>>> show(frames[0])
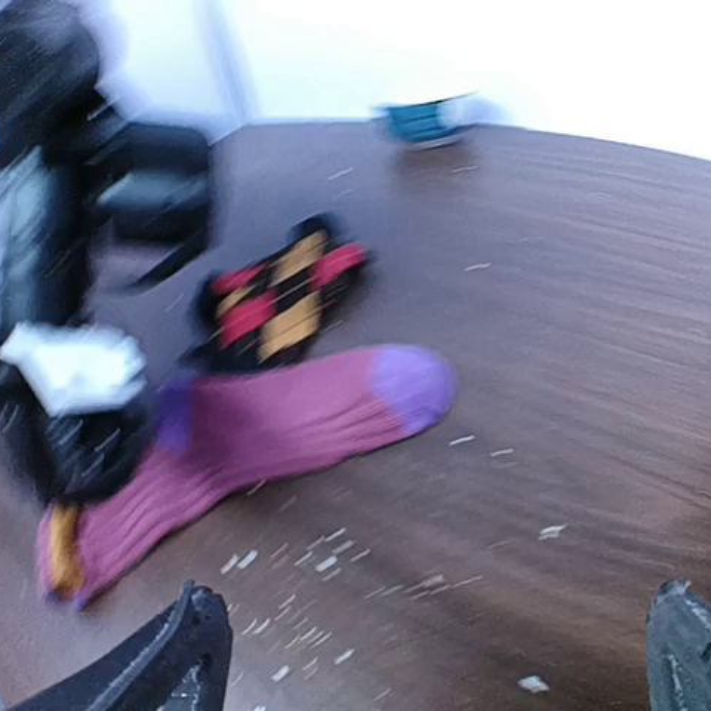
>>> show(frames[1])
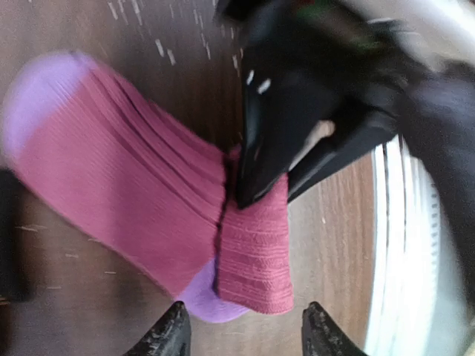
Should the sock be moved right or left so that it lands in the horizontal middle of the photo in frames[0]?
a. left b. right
b
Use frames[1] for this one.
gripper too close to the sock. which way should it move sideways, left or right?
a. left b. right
b
